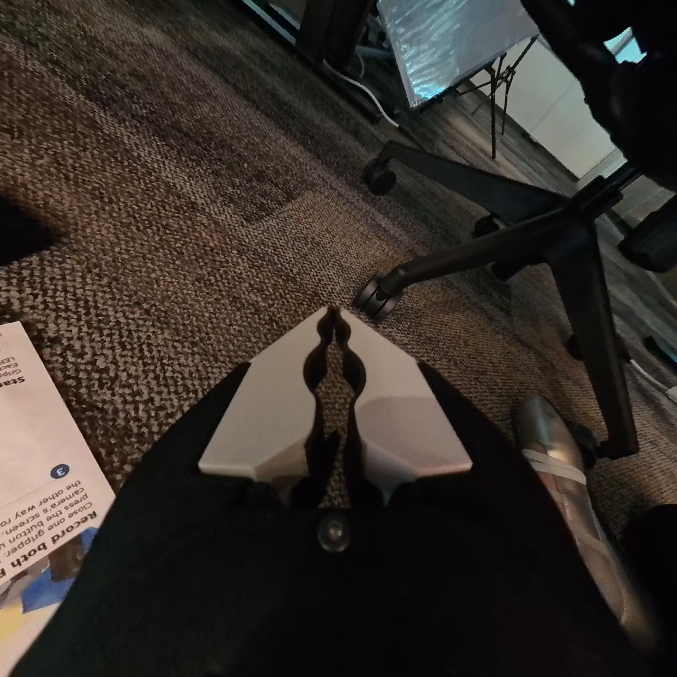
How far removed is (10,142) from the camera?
0.282 metres

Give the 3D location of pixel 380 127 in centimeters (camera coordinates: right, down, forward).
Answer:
(14.1, -70.0, 94.0)

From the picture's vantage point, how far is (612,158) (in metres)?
3.955

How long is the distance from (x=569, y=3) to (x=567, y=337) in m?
0.655

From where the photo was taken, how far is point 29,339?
208mm

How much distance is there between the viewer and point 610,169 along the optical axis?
3923mm

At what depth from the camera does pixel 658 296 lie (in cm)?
200.1

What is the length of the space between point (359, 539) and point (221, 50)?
37.36 inches

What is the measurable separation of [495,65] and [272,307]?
15.711ft

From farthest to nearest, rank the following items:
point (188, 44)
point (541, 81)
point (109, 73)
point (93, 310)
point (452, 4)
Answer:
point (541, 81) > point (452, 4) > point (188, 44) > point (109, 73) > point (93, 310)

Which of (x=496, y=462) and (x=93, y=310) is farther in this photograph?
(x=93, y=310)

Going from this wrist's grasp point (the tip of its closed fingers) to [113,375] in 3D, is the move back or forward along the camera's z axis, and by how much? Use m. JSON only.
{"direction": "forward", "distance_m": 0.071}

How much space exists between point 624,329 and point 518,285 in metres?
0.660

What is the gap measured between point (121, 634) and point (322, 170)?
66.0 centimetres

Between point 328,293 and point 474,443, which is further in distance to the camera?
point 328,293

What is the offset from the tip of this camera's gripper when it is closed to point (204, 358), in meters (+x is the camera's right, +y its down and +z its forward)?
(-0.125, 0.034, 0.112)

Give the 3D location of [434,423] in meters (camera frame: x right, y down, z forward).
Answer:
(0.025, 0.022, 0.075)

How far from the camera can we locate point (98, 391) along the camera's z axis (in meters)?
0.213

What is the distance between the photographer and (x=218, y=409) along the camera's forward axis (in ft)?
0.257

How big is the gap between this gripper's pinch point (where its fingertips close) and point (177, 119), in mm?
490

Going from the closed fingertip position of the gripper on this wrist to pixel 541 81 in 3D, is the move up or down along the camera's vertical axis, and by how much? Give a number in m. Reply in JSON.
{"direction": "up", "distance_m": 3.481}

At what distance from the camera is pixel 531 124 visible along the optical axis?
4.142 meters

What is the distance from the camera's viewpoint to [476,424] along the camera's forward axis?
0.075 metres

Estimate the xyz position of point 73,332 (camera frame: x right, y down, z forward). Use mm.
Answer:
(-210, -5, 225)

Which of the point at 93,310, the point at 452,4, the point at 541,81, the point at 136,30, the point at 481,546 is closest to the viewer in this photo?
the point at 481,546

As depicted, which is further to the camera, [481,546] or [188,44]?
[188,44]

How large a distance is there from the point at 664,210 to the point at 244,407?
0.543m
